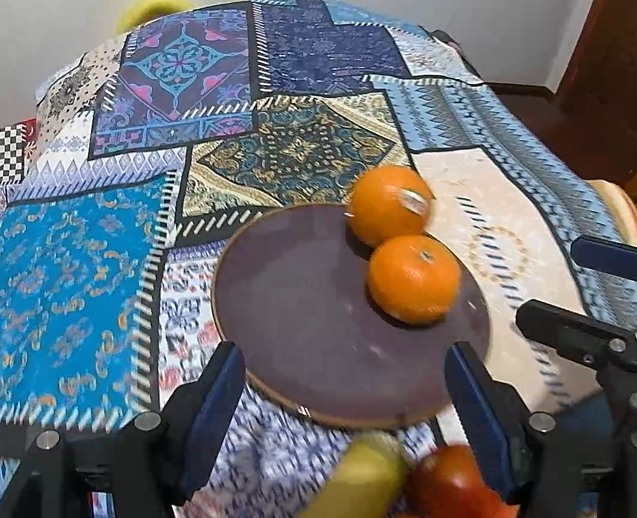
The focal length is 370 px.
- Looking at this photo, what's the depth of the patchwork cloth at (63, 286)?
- 24.6 centimeters
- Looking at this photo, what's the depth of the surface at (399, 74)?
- 45.7 centimeters
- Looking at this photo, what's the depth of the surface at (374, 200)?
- 25.5 centimeters
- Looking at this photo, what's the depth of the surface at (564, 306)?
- 26.0 centimeters
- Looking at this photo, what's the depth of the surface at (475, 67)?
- 160.4 centimeters
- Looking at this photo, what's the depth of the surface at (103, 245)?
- 28.4 centimeters
